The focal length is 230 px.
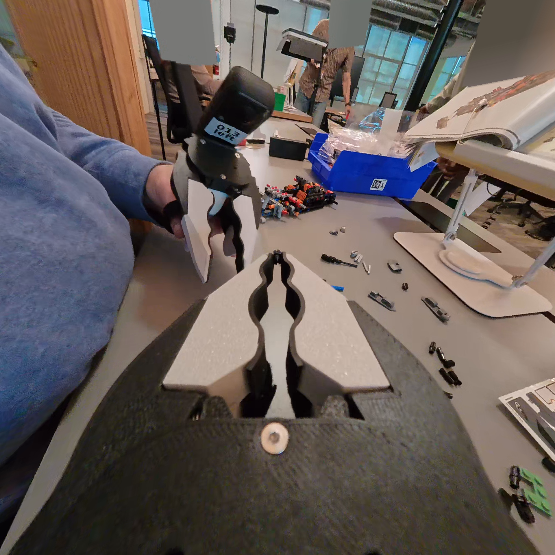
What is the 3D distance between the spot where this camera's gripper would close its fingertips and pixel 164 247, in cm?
24.3

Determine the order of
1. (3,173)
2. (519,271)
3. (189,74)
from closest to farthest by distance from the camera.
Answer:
(3,173)
(519,271)
(189,74)

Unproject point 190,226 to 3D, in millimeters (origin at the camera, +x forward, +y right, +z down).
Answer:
(215, -81, -47)

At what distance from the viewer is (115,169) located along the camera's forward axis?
28.2 centimetres

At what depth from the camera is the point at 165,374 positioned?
0.07 m

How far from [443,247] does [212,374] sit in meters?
0.54

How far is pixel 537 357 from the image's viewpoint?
0.28 metres

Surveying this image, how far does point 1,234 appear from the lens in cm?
13.6

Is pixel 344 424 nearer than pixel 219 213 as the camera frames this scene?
Yes

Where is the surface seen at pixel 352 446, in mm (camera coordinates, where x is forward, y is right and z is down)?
(48, 15, 35)

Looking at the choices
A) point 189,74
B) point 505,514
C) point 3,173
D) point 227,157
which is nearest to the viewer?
point 505,514

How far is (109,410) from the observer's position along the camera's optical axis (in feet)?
0.19

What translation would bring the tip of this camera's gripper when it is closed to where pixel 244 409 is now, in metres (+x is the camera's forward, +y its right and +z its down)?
(0.036, -0.028, 0.122)

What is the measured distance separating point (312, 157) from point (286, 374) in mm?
670

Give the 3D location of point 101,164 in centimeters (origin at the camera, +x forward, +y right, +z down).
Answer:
(28.2, -21.4, -13.7)

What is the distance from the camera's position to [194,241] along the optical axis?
215 mm

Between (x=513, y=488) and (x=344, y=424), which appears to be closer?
(x=344, y=424)

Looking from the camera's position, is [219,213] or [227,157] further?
[219,213]

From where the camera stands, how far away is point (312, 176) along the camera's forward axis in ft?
2.35

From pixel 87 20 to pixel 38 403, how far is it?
72.8cm

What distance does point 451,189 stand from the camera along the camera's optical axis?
210.1 centimetres

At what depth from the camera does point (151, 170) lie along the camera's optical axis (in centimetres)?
28.6

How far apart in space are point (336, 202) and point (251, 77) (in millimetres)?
384

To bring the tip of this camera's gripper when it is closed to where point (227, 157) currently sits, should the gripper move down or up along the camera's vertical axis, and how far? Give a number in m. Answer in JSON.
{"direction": "up", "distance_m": 0.119}

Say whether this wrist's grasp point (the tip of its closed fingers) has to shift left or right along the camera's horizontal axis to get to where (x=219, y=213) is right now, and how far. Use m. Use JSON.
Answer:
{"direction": "left", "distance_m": 0.072}

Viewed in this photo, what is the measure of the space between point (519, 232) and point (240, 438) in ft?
13.66

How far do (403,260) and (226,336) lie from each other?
414 millimetres
